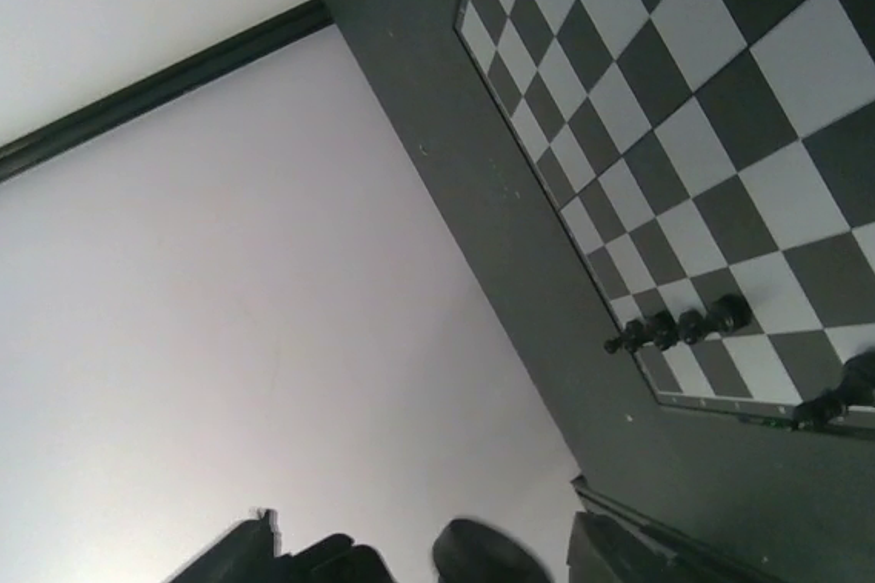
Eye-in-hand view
<question>Give the distance from the end effector fingertips to the board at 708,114. Answer in cm.</question>
<answer>Distance from the claw tips to the board is estimated at 19.1 cm.</answer>
<question>Give the distance from the end effector fingertips to the pawn at 728,314. Answer in cm.</question>
<answer>Distance from the claw tips to the pawn at 728,314 is estimated at 20.8 cm.</answer>
